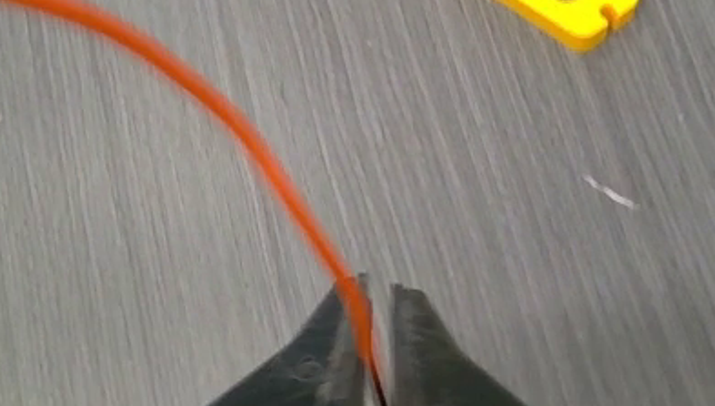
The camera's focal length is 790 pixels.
Input: From this vantage point, how far off is the surface at 488,19 (cm)?
Output: About 35.7 cm
Input: Estimate how far from the lens the surface at 417,365 is. (in cm)
Output: About 10.1 cm
Input: I'd like the distance from the camera to the surface at 64,330. (in cm)
Output: About 35.3 cm
Input: How far would I have to move to get from the surface at 268,172 to the surface at 679,397 in a straight line (cm)?
Output: About 19.5 cm
Input: Say how far the surface at 488,19 is from the surface at 97,50. (in cm)
Output: About 18.9 cm
Input: How far away does the surface at 97,50 sit from the point where this was shot (cm)?
Output: About 38.8 cm
